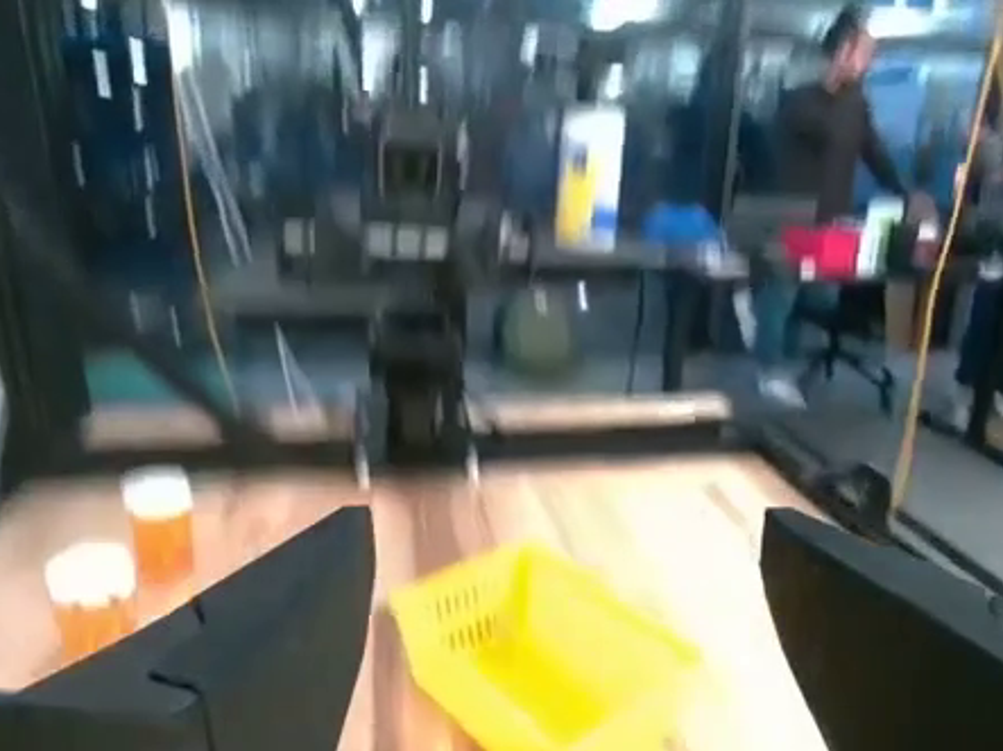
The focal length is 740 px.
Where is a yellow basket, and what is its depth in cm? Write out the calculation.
Position in the image: (553, 670)
Edges: (468, 732), (605, 588)
Span in the image = sqrt((605 - 468)^2 + (732 - 588)^2) = 199 px
Physical span ≈ 11.5 cm
Depth = focal length * physical span / span in the image = 740 * 11.5 / 199 = 42.8 cm
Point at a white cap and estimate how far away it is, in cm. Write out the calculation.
Position in the image: (157, 485)
Edges: (123, 493), (191, 493)
Span in the image = 191 - 123 = 68 px
Physical span ≈ 4.7 cm
Depth = focal length * physical span / span in the image = 740 * 4.7 / 68 = 51.1 cm
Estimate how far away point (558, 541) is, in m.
0.61
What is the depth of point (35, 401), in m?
0.65
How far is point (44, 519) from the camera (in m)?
0.62
